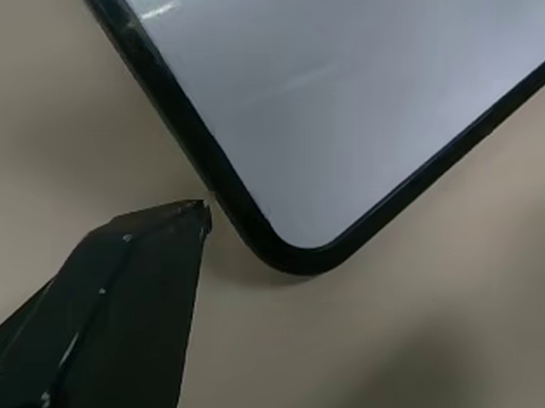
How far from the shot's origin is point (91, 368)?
0.222 feet

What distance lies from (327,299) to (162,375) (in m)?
0.05

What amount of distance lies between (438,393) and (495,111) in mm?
59

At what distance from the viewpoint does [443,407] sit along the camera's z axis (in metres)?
0.12

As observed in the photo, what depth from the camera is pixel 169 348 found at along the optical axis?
0.291 ft

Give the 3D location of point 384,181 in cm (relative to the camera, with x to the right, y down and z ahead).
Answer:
(2.1, -0.4, 12.9)

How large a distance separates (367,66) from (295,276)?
0.138 ft

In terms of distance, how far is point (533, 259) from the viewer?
131 mm

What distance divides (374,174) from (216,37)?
38mm

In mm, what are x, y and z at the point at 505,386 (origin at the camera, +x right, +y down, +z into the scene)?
(41, 32, 118)

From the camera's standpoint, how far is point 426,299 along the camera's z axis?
5.06 inches

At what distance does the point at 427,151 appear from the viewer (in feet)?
0.43

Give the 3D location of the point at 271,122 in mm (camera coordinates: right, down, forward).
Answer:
(0, -14, 121)

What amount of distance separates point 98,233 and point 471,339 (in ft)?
0.24

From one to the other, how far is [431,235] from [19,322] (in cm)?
8.5

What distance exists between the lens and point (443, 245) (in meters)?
0.13

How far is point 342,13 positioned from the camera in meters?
0.13

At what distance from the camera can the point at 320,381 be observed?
12.0 centimetres
